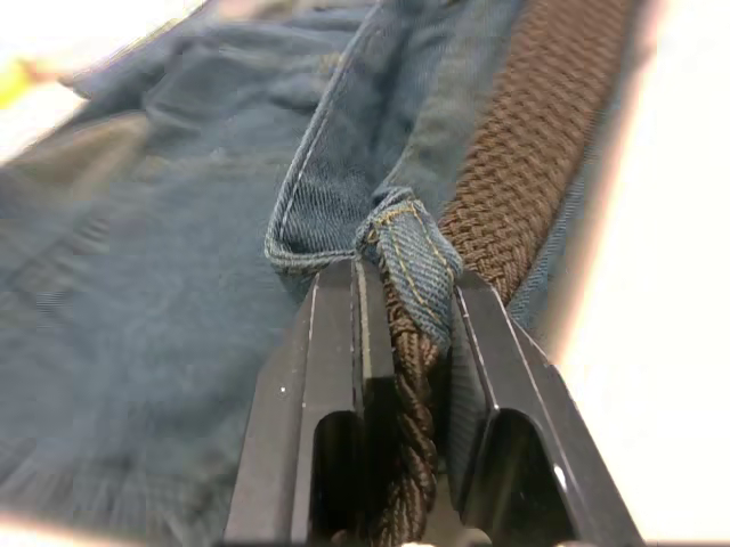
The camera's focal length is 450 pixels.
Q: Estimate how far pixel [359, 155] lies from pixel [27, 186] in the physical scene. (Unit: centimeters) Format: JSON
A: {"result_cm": 18.5}
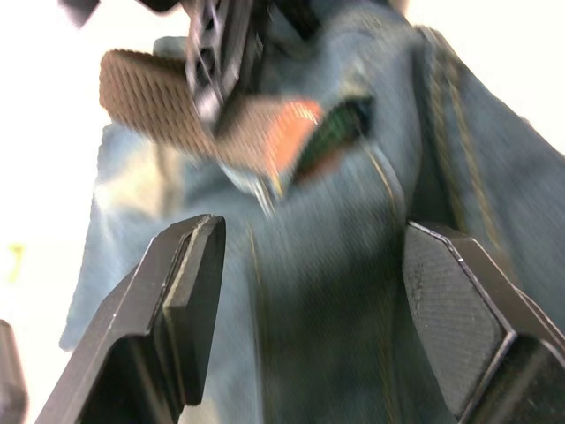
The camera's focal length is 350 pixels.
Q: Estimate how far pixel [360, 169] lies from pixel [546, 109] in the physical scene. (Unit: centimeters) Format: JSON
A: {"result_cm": 7.4}
